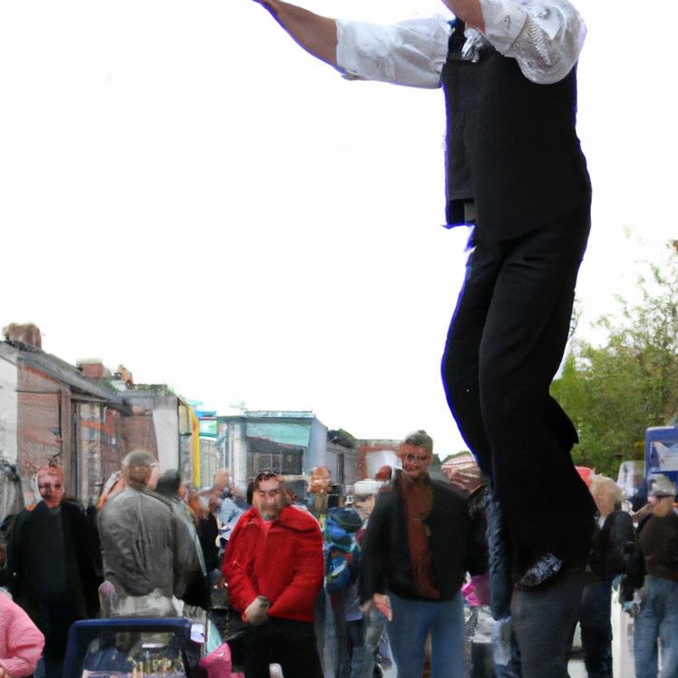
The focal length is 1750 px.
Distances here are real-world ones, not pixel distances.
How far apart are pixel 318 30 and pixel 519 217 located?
0.44 m

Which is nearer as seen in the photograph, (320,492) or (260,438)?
(320,492)

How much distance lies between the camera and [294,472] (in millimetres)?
68464

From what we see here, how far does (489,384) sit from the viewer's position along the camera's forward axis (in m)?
2.58

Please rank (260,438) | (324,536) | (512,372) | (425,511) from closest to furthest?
(512,372), (425,511), (324,536), (260,438)

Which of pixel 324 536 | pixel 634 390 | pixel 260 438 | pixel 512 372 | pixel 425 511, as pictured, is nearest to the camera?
pixel 512 372

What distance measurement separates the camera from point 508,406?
101 inches

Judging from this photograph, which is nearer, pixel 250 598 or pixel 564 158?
pixel 564 158

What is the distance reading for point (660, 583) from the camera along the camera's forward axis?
1396 centimetres

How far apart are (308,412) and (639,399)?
20458 millimetres

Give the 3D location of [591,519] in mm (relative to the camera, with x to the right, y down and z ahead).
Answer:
(387, 277, 2682)

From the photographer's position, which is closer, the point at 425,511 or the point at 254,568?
the point at 425,511

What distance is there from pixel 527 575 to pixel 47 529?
26.6 feet

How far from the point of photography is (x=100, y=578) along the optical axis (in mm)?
10483

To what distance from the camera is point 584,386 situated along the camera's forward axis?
53.9m

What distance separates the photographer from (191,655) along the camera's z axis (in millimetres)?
8712

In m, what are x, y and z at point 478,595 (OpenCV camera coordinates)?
(0.25, 0.47, 3.17)

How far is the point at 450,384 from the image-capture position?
271 cm

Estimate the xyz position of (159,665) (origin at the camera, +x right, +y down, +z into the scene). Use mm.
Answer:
(-901, 1641, 8724)

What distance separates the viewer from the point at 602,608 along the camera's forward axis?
38.2ft

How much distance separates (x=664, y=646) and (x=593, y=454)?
1727 inches

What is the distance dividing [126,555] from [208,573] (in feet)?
13.2

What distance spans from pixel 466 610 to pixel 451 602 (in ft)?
7.52
